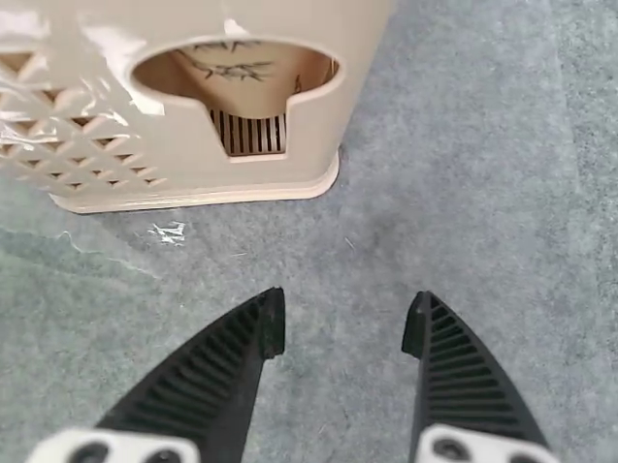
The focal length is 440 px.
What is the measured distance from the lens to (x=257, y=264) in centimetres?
22.0

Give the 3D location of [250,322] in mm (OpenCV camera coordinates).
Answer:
(-15, 24, 114)

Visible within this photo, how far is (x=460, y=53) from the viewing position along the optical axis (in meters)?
0.25

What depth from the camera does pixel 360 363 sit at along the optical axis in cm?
21.2

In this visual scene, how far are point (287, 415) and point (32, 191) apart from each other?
0.551 ft

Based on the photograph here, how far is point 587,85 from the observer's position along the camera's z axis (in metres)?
0.25

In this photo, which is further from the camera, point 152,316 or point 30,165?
point 152,316

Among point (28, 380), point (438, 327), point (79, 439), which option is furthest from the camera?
point (28, 380)

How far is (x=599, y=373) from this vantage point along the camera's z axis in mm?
215

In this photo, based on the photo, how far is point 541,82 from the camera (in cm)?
24.7

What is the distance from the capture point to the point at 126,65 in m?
0.10

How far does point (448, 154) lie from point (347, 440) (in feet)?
0.51

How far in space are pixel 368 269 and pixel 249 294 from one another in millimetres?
61

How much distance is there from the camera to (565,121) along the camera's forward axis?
24.2 cm

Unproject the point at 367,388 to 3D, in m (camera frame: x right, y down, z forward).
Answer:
(0.028, 0.076, 0.210)

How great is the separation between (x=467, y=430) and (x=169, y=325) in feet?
0.54

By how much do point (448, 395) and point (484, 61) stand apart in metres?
0.22

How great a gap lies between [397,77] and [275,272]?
0.13m

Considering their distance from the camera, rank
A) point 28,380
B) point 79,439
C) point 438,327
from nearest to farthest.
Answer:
point 79,439, point 438,327, point 28,380

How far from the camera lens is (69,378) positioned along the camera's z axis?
0.678 ft

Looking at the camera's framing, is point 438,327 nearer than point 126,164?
Yes

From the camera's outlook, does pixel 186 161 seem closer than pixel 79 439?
No

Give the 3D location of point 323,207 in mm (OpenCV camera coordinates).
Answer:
(8, -12, 227)
